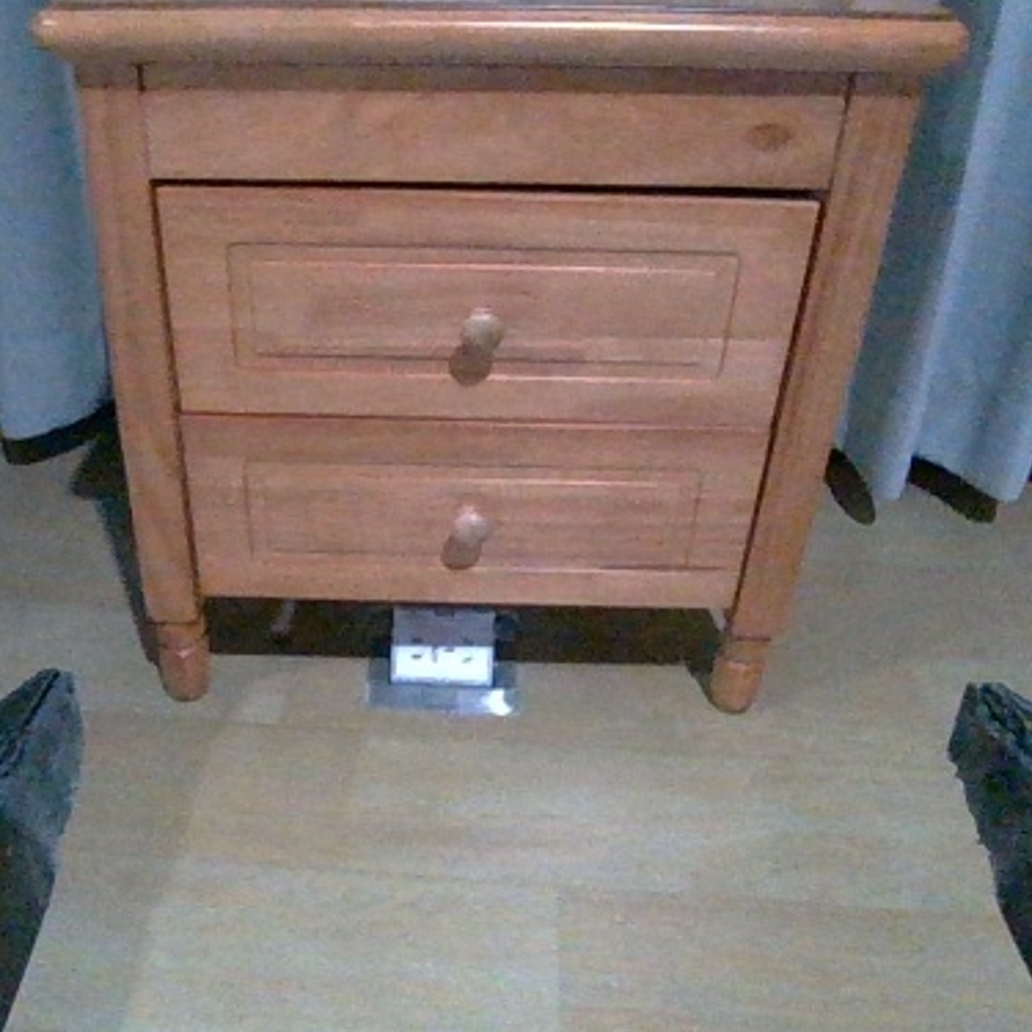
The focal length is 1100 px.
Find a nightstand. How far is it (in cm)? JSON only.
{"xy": [491, 260], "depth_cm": 59.1}
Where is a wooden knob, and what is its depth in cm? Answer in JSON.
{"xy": [474, 527], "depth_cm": 67.2}
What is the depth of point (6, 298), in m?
0.958
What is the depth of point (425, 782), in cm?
76.8
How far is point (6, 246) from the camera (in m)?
0.932
